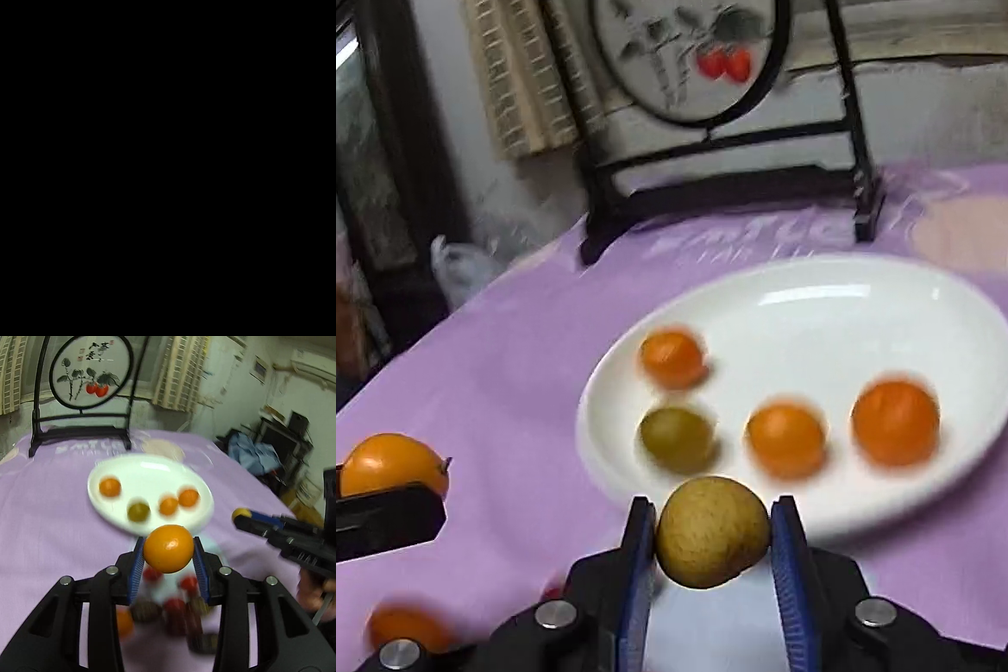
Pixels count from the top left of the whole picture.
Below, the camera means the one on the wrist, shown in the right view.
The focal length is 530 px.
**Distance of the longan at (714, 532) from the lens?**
The depth is 111 millimeters.

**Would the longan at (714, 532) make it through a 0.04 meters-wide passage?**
yes

